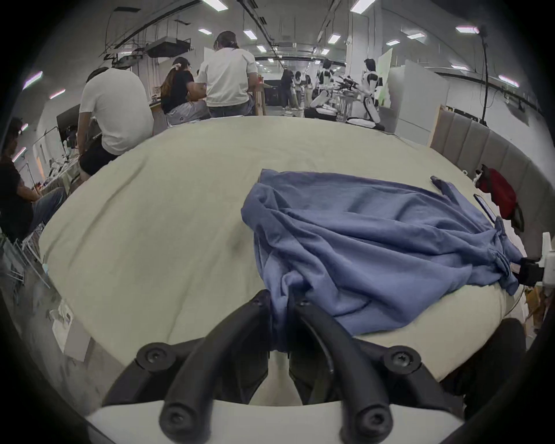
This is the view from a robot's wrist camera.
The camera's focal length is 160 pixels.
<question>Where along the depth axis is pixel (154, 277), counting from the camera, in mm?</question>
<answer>135 mm</answer>
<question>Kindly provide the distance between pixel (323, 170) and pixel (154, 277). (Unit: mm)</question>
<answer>323 mm</answer>
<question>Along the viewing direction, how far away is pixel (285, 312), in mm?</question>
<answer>89 mm</answer>
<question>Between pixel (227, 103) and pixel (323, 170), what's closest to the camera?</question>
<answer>Pixel (323, 170)</answer>
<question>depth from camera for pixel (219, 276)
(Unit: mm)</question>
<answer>143 mm</answer>
